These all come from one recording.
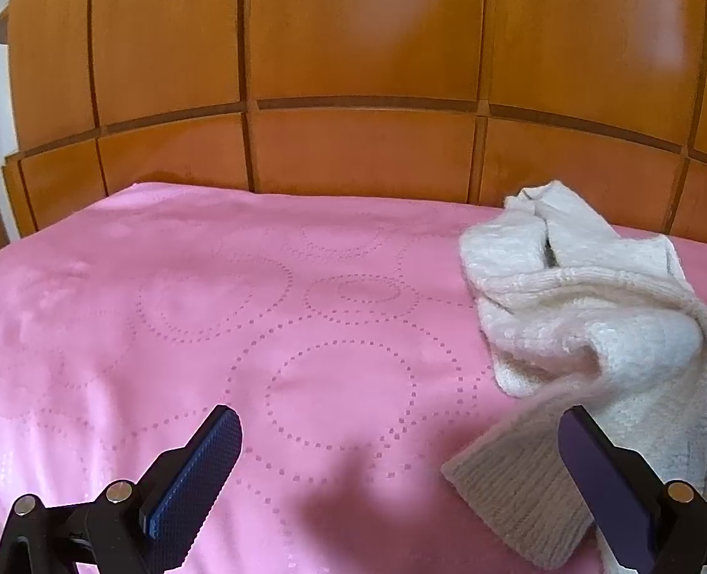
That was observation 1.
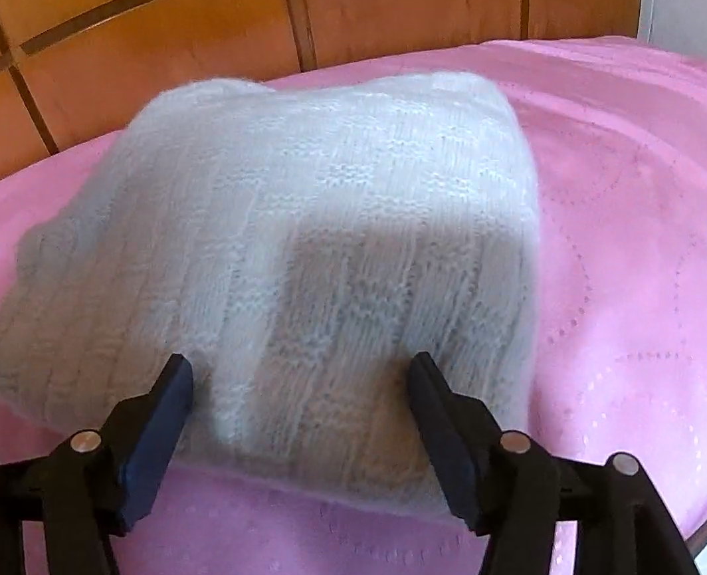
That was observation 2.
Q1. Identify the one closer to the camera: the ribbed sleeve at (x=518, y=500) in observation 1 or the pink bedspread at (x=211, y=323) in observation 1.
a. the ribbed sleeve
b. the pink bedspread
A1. a.

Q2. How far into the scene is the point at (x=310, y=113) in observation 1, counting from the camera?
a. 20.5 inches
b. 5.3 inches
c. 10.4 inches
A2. a.

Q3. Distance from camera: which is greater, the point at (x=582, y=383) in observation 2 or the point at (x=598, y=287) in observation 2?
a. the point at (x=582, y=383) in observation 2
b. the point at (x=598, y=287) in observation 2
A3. b.

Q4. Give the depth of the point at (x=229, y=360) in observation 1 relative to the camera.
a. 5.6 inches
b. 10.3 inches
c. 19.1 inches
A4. b.

